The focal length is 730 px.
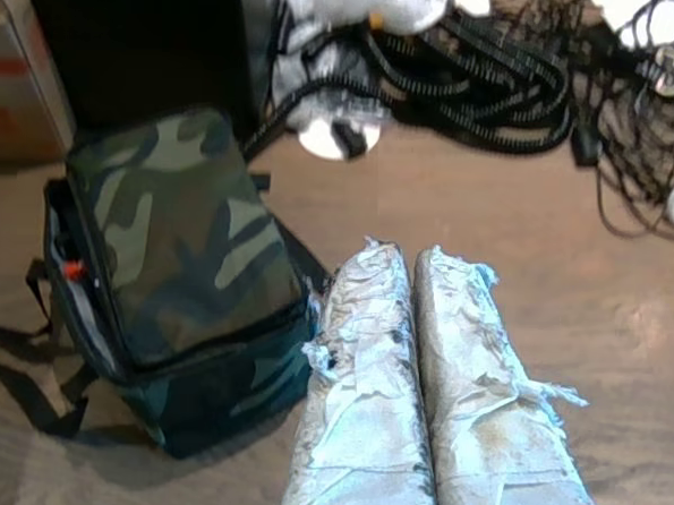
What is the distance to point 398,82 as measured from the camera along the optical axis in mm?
1048

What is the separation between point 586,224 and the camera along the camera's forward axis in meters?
0.967

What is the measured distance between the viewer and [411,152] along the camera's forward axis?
1049mm

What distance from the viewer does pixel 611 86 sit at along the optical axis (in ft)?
3.674

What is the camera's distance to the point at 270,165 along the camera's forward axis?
1031 millimetres

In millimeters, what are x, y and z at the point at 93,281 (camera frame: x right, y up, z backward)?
(-245, -30, -737)

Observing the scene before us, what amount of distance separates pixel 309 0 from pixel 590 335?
61.8 centimetres

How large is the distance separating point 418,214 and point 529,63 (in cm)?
29.8

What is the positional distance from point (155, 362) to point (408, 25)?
0.649 m

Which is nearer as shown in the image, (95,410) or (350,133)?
(95,410)

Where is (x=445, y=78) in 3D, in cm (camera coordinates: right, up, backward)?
(15.7, 24.8, -107.4)

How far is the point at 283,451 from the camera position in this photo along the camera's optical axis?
777mm

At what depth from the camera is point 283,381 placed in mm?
749

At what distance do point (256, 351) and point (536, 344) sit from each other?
13.99 inches

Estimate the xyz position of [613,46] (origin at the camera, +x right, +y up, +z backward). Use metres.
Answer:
(0.413, 0.305, -1.109)

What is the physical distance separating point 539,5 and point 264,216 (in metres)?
0.741

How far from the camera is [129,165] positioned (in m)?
0.789

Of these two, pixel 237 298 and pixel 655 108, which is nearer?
pixel 237 298

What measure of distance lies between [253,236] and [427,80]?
46.8cm

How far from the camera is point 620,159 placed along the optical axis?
1.029 m
